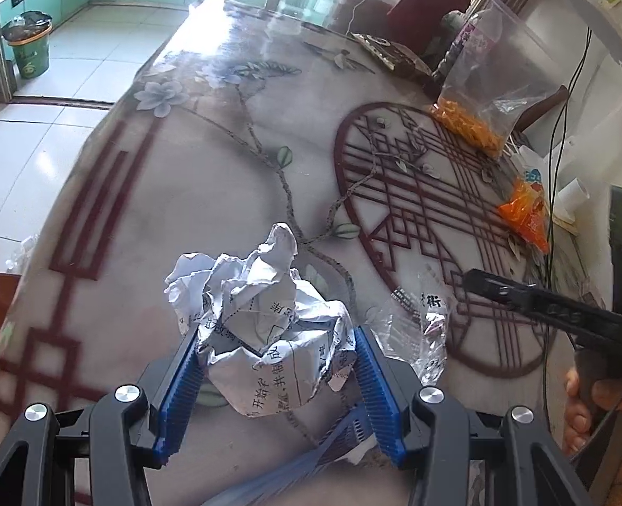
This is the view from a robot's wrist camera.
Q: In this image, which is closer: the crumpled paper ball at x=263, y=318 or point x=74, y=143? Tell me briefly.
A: The crumpled paper ball at x=263, y=318, I think.
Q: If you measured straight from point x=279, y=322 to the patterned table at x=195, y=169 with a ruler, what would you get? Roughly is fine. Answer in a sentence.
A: The distance is about 8 inches.
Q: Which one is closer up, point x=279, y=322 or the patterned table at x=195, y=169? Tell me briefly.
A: Should be point x=279, y=322.
